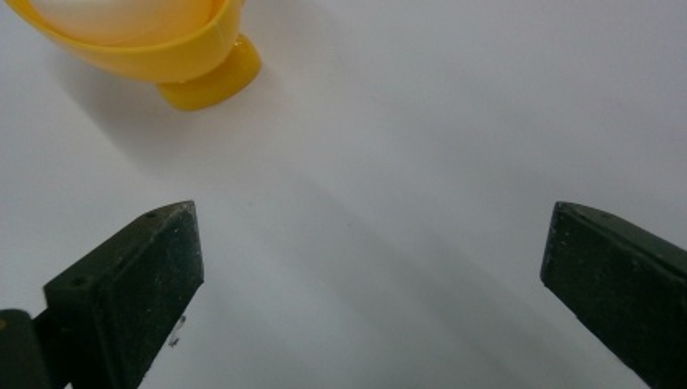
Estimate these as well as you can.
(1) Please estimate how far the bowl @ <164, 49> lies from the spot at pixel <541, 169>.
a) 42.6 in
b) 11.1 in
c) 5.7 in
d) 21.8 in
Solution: c
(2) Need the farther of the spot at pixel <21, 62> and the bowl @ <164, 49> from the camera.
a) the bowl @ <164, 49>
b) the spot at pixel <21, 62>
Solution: b
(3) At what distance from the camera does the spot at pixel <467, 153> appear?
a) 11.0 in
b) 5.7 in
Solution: b
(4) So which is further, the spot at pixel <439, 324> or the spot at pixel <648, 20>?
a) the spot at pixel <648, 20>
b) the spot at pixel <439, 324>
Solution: a
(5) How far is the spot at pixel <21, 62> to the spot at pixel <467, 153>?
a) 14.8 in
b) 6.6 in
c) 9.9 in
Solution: c
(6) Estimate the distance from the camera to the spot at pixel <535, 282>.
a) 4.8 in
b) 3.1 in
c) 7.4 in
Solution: a
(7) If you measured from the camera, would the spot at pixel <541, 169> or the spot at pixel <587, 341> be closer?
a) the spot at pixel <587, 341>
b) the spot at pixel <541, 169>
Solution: a
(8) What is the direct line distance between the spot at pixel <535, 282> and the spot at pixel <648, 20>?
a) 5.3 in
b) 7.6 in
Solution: a
